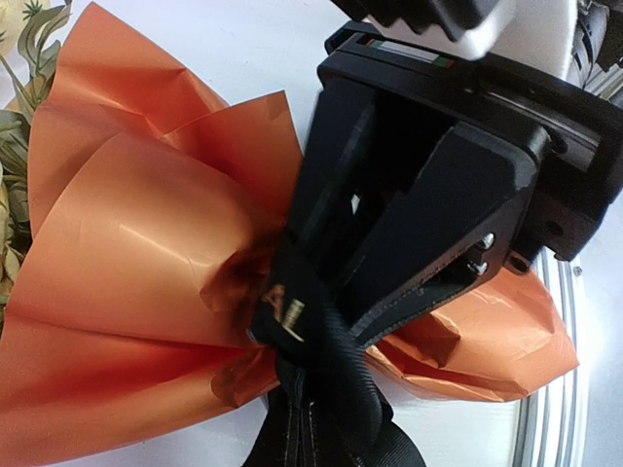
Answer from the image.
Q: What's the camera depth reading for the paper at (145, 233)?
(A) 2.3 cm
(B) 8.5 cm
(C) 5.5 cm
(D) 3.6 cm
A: B
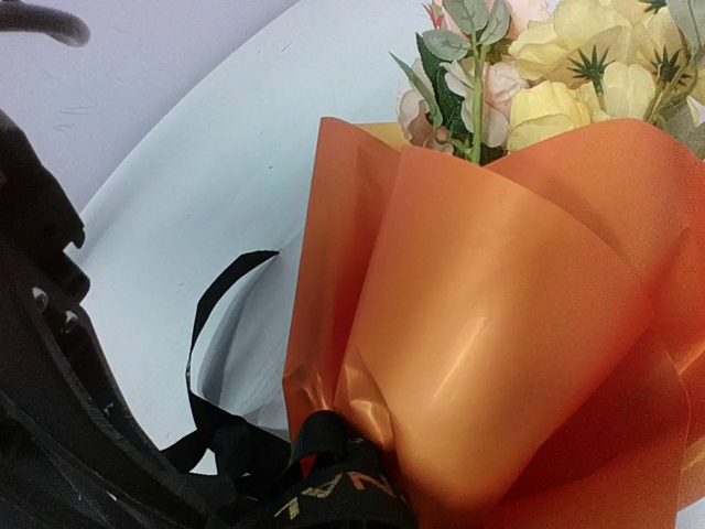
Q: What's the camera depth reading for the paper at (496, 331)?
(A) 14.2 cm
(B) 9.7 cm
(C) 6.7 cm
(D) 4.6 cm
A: C
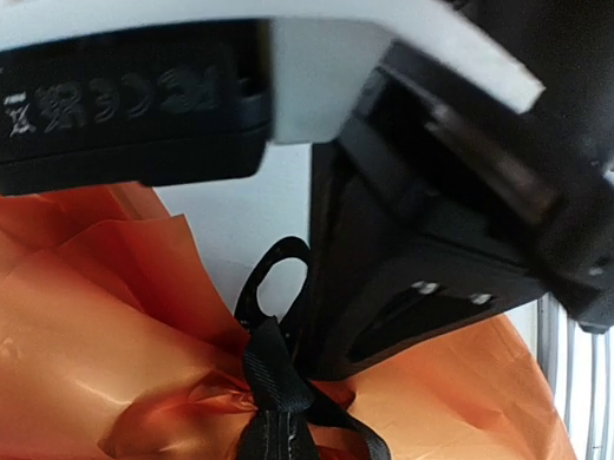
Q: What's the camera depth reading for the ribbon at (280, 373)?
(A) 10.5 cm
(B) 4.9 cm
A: A
